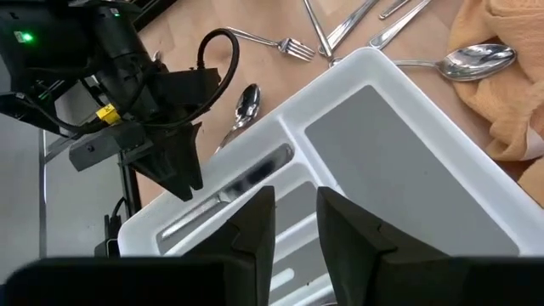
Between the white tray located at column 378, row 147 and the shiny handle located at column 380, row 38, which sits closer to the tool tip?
The white tray

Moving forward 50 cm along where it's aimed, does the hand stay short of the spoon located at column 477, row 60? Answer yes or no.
No

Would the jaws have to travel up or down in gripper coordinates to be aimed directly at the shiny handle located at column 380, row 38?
Up

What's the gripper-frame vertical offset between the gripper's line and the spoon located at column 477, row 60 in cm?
Up: 4.6 cm

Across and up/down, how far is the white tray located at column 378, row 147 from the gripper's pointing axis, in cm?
Right: 10.7 cm, down: 4.4 cm

